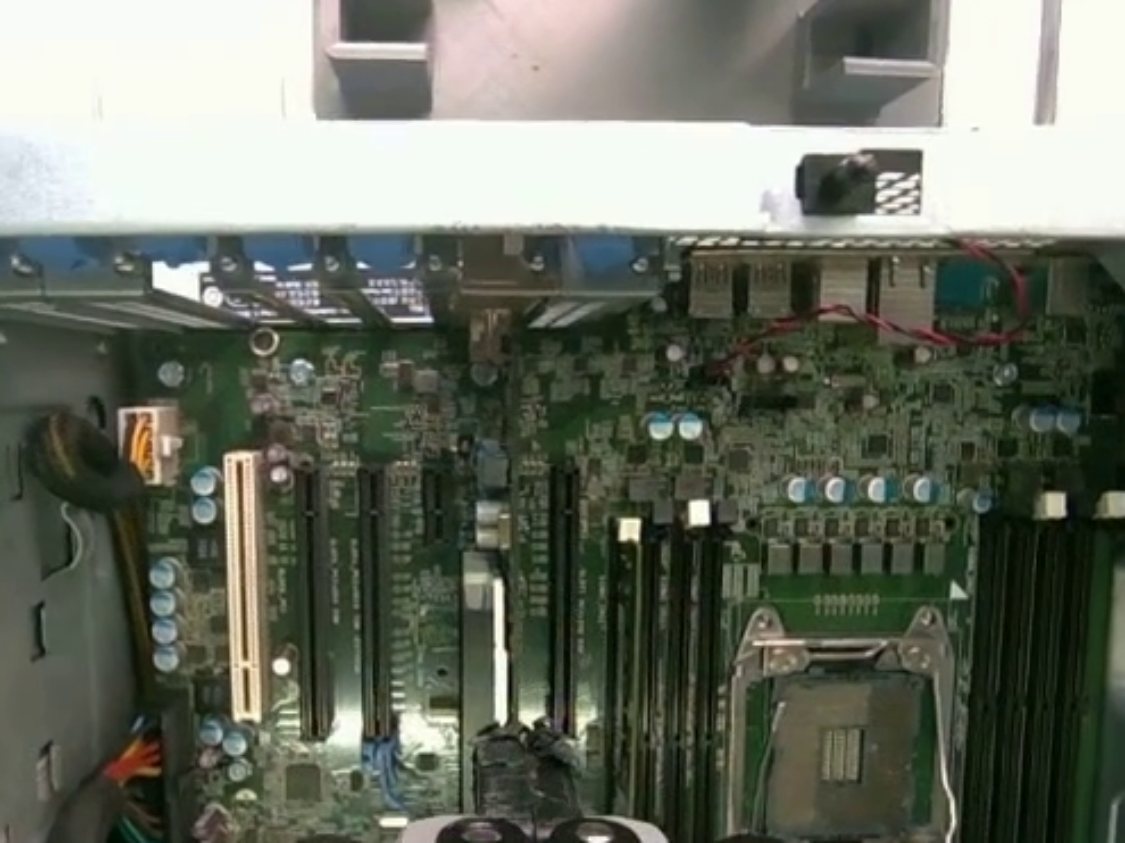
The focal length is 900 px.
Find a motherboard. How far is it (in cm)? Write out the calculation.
Location: (669, 539)
Edge pixels: (151, 574), (1092, 582)
Apparent span = sqrt((1092 - 151)^2 + (582 - 574)^2) = 941 px
True span: about 31.0 cm
Distance = focal length * true span / apparent span = 900 * 31.0 / 941 = 29.6 cm
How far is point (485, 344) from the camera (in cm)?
23.5
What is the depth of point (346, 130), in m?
0.134
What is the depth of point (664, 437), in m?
0.286
